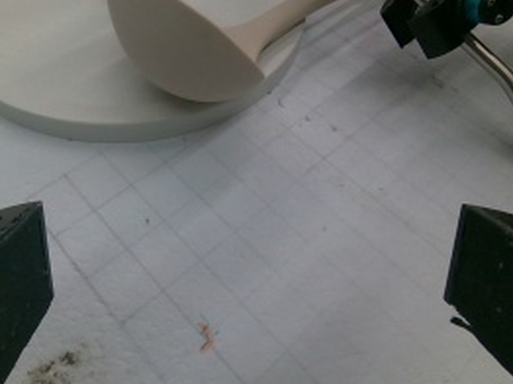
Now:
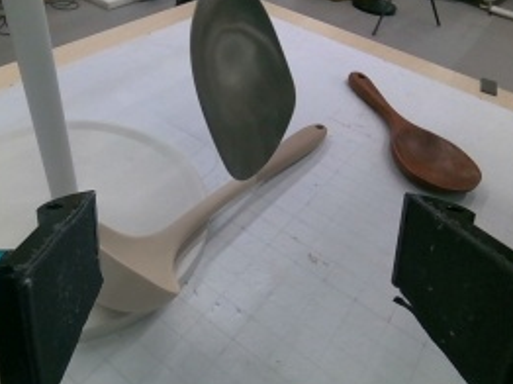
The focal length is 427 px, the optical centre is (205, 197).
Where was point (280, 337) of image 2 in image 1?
[387, 164]
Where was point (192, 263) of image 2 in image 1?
[280, 68]
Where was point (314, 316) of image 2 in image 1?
[433, 145]
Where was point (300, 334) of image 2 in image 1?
[413, 163]
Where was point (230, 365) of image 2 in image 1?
[318, 186]
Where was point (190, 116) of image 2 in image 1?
out of view
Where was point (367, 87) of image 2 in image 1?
out of view
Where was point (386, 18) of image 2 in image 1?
out of view
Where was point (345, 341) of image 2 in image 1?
[473, 178]
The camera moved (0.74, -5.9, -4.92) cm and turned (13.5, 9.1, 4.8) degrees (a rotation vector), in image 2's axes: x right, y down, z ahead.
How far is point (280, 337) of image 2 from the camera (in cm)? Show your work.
Same point in image 1: (387, 164)
Lens distortion: small
With the camera's turn undone = (387, 164) rotated by (-13.5, -9.1, -4.8) degrees = (313, 253)
Parallax in y = 253 - 337 = -84 px
Pixels from centre = 253 - 197 = 56 px
Depth = (focal length * move down - pixels from centre * move ahead) / parallax = (427 * (-5.9) - 56 * (-4.92)) / (-84) = (-2519.3 - (-275.52)) / (-84) = -2243.78 / (-84) = 26.7 cm
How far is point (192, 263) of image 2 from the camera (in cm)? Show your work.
Same point in image 1: (280, 68)
Lens distortion: small
With the camera's turn undone = (280, 68) rotated by (-13.5, -9.1, -4.8) degrees = (203, 171)
Parallax in y = 171 - 263 = -92 px
Pixels from centre = 171 - 197 = -26 px
Depth = (focal length * move down - pixels from centre * move ahead) / parallax = (427 * (-5.9) - (-26) * (-4.92)) / (-92) = (-2519.3 - 127.92) / (-92) = -2647.22 / (-92) = 28.8 cm
